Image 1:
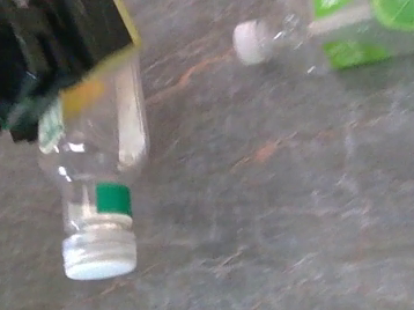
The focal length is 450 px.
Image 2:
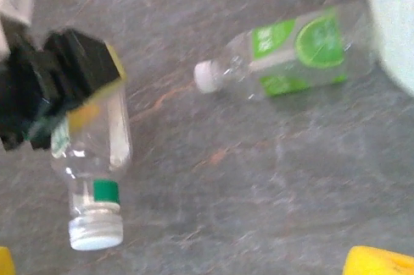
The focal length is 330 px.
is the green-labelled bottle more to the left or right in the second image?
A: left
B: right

B

